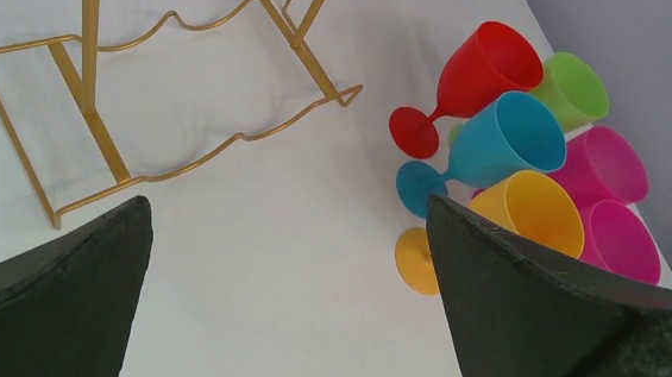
[INFO] the yellow cup depth value: 43 centimeters
[INFO] lateral correction for the yellow cup: 22 centimeters right
